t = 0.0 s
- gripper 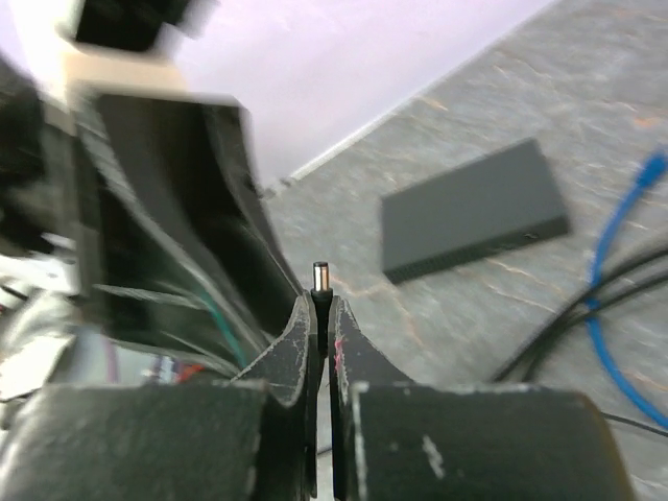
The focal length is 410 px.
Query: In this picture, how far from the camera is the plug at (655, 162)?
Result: The depth is 304mm.
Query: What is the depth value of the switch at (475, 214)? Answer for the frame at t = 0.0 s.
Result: Depth: 355mm.
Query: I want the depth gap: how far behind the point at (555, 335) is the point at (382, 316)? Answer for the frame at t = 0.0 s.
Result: Looks like 98mm.
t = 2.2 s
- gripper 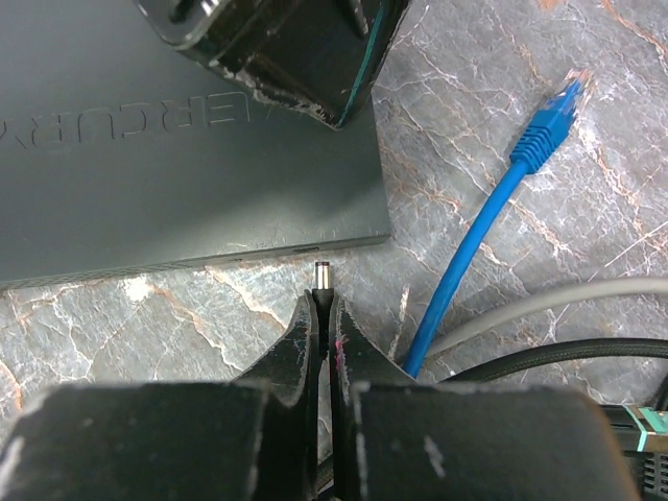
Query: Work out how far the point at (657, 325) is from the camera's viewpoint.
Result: About 155mm from the camera.
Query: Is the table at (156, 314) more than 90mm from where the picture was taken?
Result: yep
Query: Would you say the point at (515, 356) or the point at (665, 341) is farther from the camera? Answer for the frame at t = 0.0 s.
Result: The point at (515, 356), by depth.
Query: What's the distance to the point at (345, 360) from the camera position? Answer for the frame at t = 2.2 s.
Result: Estimated at 89mm.
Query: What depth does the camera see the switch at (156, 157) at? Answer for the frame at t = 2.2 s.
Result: I'd estimate 134mm.
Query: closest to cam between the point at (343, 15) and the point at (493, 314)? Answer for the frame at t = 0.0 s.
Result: The point at (493, 314), I think.
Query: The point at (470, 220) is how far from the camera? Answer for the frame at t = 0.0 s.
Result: Roughly 354mm.
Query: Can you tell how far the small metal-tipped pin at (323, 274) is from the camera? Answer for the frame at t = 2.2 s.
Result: Somewhere near 142mm.
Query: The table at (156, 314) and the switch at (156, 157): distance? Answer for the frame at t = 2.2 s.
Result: Looks like 59mm.
